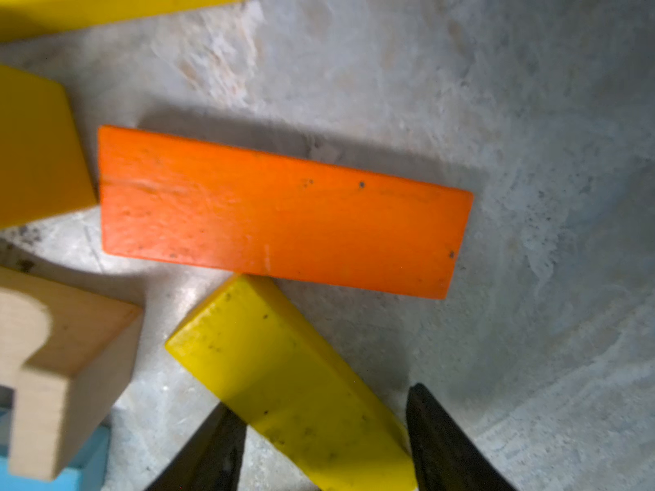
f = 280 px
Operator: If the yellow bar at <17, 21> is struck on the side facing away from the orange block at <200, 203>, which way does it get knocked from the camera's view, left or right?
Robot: right
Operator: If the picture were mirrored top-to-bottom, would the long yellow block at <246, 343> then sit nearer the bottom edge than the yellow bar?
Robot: no
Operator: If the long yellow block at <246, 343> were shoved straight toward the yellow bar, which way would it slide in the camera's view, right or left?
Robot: left
